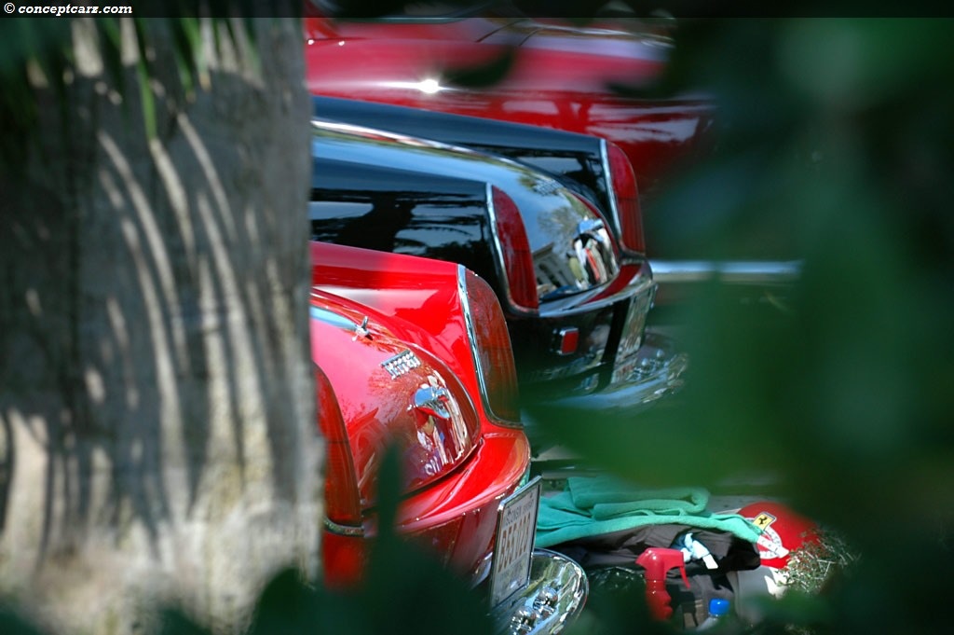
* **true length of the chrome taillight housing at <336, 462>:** 0.22 m
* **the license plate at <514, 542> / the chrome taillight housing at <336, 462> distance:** 0.41 m
